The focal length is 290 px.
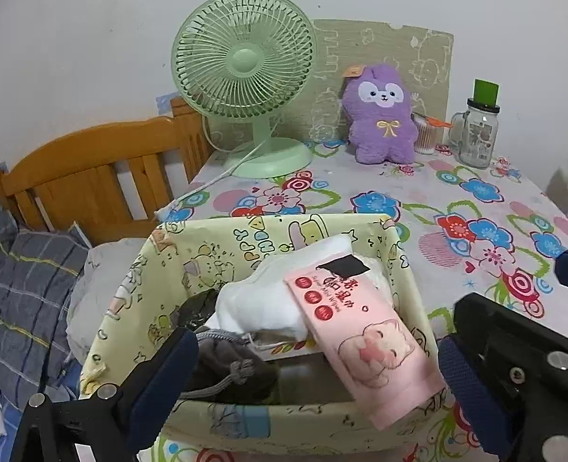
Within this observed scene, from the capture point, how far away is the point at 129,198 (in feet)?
2.445

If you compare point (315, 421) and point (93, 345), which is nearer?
point (315, 421)

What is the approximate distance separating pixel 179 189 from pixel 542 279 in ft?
2.562

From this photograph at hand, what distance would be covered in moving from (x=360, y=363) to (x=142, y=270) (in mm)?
167

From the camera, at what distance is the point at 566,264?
94 millimetres

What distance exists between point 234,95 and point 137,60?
373 millimetres

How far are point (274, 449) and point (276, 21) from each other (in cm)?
46.6

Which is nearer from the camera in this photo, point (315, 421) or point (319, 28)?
point (315, 421)

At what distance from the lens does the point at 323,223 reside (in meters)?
0.221

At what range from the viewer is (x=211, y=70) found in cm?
36.2

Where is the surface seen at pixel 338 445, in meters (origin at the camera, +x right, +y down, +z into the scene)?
(0.027, 0.117, 0.126)

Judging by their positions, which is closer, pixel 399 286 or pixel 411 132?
pixel 399 286

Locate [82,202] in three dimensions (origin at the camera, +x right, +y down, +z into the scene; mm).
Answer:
(-619, -96, 731)

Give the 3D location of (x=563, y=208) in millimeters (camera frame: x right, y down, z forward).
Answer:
(954, -98, 650)

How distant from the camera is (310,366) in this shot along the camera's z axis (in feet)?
0.685

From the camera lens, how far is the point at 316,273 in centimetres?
15.1

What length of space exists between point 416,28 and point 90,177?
2.942 ft

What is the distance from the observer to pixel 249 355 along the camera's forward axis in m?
0.150

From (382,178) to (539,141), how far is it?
1.895 feet

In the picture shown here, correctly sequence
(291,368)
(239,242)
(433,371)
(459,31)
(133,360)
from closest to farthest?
1. (433,371)
2. (133,360)
3. (291,368)
4. (239,242)
5. (459,31)

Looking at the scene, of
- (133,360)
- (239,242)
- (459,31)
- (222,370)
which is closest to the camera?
(222,370)

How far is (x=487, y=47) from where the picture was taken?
45.1 cm

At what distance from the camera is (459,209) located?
1.250 feet
